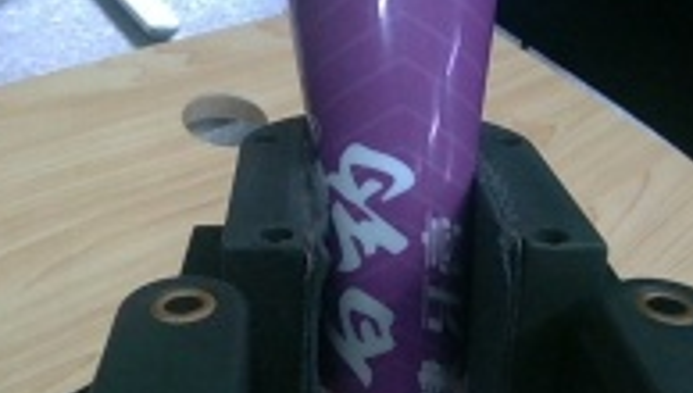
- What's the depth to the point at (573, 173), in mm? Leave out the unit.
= 482
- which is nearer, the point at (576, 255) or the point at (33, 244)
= point at (576, 255)
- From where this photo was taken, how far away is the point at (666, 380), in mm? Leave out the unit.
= 65
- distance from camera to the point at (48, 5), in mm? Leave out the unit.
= 1571
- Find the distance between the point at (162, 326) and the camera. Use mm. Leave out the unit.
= 70
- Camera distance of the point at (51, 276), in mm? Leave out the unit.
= 340
